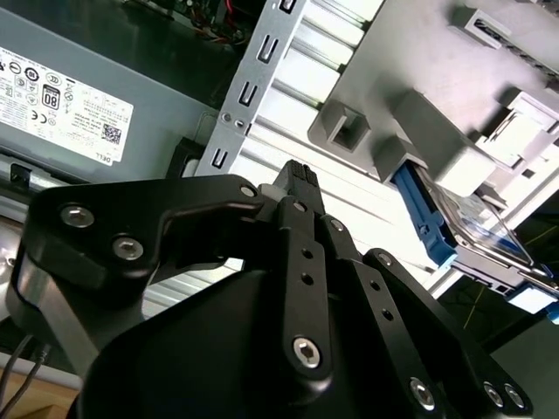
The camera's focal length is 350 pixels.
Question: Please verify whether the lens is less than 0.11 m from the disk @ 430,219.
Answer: No

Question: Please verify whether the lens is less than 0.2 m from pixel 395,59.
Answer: No

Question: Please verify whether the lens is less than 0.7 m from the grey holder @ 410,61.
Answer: Yes

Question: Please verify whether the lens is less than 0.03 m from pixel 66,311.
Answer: No

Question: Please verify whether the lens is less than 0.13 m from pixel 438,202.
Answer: No

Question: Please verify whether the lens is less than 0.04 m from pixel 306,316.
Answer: No

